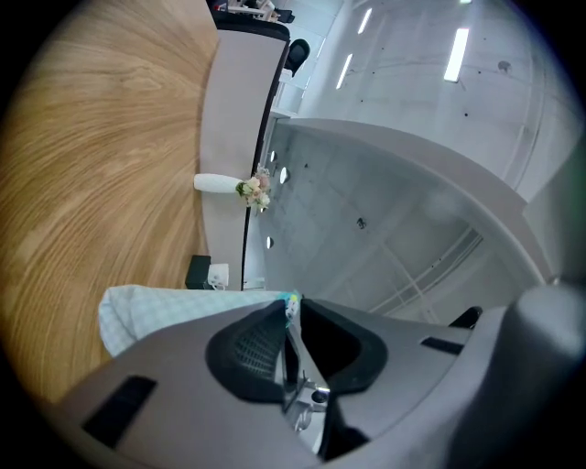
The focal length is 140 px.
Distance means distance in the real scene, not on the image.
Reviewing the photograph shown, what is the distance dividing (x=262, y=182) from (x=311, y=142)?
15.926 ft

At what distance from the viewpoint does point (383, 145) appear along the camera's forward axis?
43.95 inches

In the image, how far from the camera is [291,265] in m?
5.49

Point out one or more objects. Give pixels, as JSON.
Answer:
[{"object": "pale checked cloth", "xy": [157, 307]}]

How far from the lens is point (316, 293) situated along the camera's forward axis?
4146mm

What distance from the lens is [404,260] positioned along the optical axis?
1960 mm

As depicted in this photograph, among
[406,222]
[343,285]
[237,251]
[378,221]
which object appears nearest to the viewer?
[237,251]

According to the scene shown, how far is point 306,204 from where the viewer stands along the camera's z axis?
15.940 ft

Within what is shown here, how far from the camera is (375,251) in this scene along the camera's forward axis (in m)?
2.51

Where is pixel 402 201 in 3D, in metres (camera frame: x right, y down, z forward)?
(1.907, -0.535, 2.041)

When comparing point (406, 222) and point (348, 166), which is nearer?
point (406, 222)

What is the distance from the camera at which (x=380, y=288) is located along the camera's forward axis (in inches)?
91.47

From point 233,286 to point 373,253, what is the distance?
257.4cm

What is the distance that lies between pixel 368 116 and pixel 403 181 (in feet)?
6.54

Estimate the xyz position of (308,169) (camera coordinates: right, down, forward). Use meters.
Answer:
(0.500, -2.253, 4.709)

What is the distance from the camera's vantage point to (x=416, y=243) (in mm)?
1800

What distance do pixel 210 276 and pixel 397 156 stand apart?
1724mm
